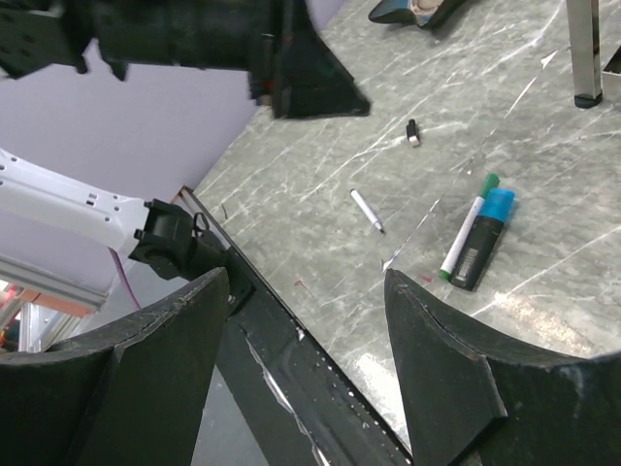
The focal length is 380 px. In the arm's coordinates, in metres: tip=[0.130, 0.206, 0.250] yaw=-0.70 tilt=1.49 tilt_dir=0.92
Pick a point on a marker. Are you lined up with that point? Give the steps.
Marker: at (492, 180)
Spot straight below the gripper: (489, 390)
Offset right in the image ≈ 0.053 m
Offset up in the image ≈ 0.198 m
Image right, in the arm's axes = (cos(yaw), sin(yaw)) = (cos(-0.70), sin(-0.70)) = (0.765, -0.644)
Image up, in the arm's axes = (-sin(yaw), cos(yaw)) = (0.644, 0.765)
Move = offset right × image right + offset up × image up = 0.053 × (0.765, -0.644) + 0.198 × (0.644, 0.765) = (0.168, 0.117) m
New position = tip + move = (0.130, 0.206) + (0.168, 0.117) = (0.298, 0.323) m
Distance to move = √(0.168² + 0.117²) = 0.205 m
Lined up (within 0.02 m)? 0.205 ≥ 0.02, so no
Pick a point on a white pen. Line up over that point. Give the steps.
White pen: at (354, 193)
Spot straight below the gripper: (489, 390)
Offset right in the image ≈ -0.112 m
Offset up in the image ≈ 0.263 m
Image right, in the arm's axes = (cos(yaw), sin(yaw)) = (cos(-0.70), sin(-0.70)) = (0.765, -0.644)
Image up, in the arm's axes = (-sin(yaw), cos(yaw)) = (0.644, 0.765)
Move = offset right × image right + offset up × image up = -0.112 × (0.765, -0.644) + 0.263 × (0.644, 0.765) = (0.084, 0.273) m
New position = tip + move = (0.130, 0.206) + (0.084, 0.273) = (0.214, 0.479) m
Distance to move = √(0.084² + 0.273²) = 0.286 m
Lined up already (within 0.02 m)? 0.286 ≥ 0.02, so no
